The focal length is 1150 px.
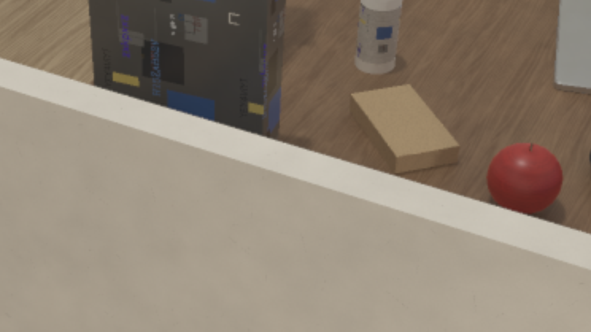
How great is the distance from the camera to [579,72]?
150.8 cm

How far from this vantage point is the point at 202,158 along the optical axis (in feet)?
1.57

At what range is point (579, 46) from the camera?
156.0cm

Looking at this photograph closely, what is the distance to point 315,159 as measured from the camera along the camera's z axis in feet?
1.55

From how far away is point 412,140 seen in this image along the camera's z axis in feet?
4.42

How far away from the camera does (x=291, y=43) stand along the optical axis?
5.130 ft
